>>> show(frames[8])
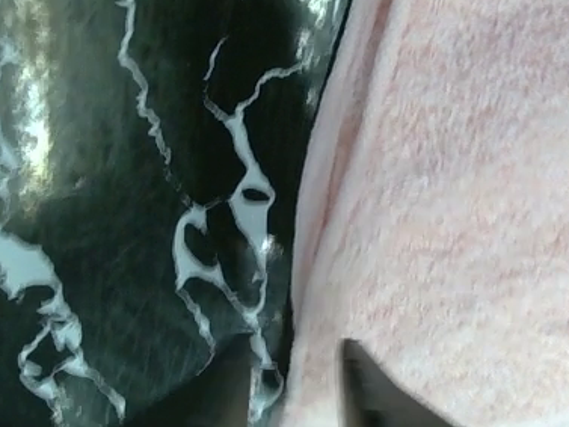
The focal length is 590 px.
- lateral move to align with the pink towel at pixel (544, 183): 2.5 inches right.
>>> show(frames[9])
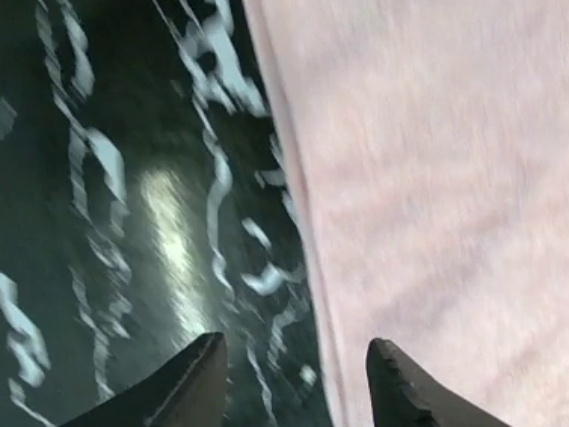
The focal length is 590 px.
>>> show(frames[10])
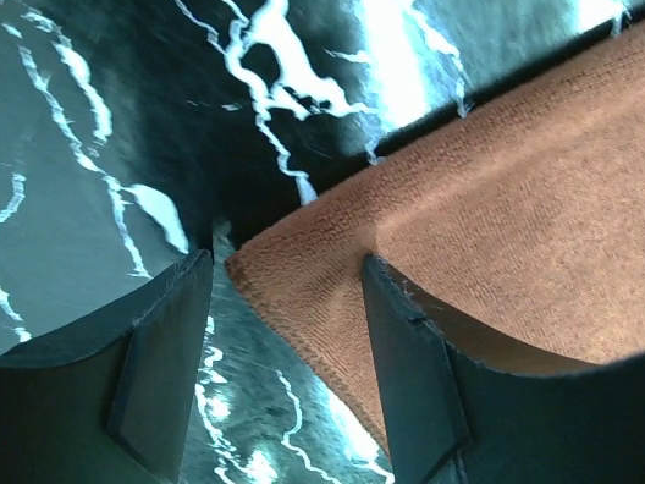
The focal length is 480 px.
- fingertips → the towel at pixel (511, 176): 2.9 inches.
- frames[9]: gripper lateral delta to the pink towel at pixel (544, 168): 3.7 inches right.
